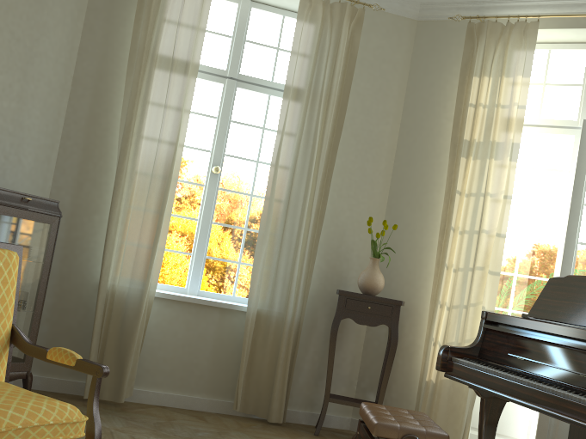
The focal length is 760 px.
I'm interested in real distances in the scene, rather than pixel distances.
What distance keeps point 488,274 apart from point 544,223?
0.73m

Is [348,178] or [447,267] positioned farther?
[348,178]

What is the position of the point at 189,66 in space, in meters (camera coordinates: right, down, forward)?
(-0.78, -1.16, 5.75)

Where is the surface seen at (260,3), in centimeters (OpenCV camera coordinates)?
(-28, -185, 649)

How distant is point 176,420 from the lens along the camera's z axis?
5.43 m

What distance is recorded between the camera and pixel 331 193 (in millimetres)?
6293

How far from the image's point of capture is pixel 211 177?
248 inches

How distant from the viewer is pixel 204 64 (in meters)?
6.34

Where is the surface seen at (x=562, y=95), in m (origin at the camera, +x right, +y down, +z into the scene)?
(2.16, -0.99, 6.21)

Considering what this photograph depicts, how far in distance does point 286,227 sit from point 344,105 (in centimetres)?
109

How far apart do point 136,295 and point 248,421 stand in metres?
1.32

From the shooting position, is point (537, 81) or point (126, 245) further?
point (537, 81)

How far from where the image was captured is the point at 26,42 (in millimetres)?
5306

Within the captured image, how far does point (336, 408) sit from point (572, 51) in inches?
136

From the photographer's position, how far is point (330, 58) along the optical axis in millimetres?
6139

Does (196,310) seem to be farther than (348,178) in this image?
No

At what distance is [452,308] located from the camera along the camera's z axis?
19.2 ft

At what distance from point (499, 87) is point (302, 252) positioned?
78.2 inches

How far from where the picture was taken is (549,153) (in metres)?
6.19

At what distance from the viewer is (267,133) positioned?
255 inches

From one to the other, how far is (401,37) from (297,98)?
45.4 inches
